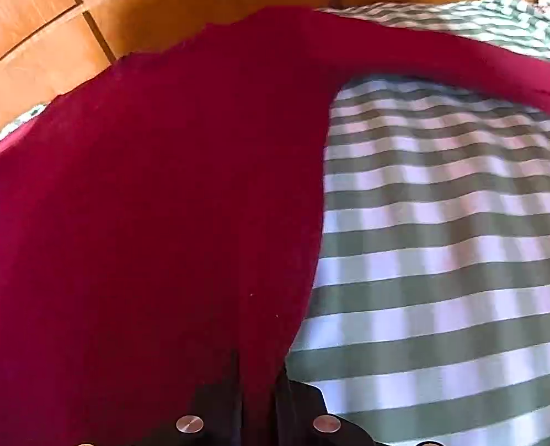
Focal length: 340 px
Tell me how far it is between point <37, 97> and point <333, 244>. Use cm. Return JSON.
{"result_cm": 67.8}
How far is it from point <51, 272> over to point <336, 396>? Use cm. Return JSON.
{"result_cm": 17.7}
Which of these two is further from the camera: point <366, 23>, point <336, 396>? Return JSON.
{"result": "point <366, 23>"}
Point <429, 248> vs point <37, 97>: is the first one nearer the camera? Return JSON.
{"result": true}
